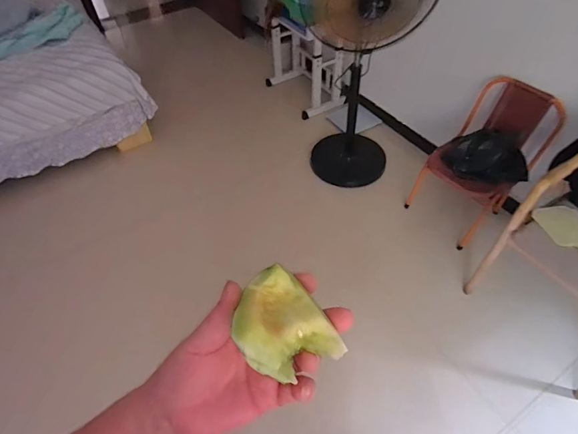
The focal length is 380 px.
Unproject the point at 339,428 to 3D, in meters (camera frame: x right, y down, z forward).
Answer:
(0.174, 0.728, 1.297)

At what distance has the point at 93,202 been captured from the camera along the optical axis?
235.4 cm

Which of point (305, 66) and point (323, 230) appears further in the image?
point (305, 66)

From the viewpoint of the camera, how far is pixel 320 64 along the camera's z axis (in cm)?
218.5

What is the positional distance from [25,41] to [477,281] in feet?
8.438

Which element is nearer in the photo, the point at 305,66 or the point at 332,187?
the point at 332,187

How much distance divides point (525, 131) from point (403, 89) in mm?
799

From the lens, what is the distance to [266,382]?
28.3 centimetres

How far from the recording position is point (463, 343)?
1.523m

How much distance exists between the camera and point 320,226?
2.122 m

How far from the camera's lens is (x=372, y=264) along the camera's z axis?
1.896 metres

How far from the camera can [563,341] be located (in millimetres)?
1340

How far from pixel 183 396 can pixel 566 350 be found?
159.7 centimetres

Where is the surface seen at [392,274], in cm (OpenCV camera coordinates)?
(50.5, 27.7, 183.1)

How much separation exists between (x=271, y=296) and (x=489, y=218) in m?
1.659

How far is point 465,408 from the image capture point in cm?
140.0

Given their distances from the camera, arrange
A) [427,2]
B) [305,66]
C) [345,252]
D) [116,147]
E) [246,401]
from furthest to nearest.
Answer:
[305,66] > [116,147] > [345,252] > [427,2] > [246,401]

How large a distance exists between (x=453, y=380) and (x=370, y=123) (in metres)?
1.488

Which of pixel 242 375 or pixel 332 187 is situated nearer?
pixel 242 375

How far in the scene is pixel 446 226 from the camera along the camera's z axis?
1.756m

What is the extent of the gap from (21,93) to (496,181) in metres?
2.193

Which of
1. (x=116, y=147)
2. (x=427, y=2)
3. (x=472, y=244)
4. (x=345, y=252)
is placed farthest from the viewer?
(x=116, y=147)

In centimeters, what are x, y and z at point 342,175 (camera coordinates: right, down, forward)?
(30.2, -23.8, 214.5)
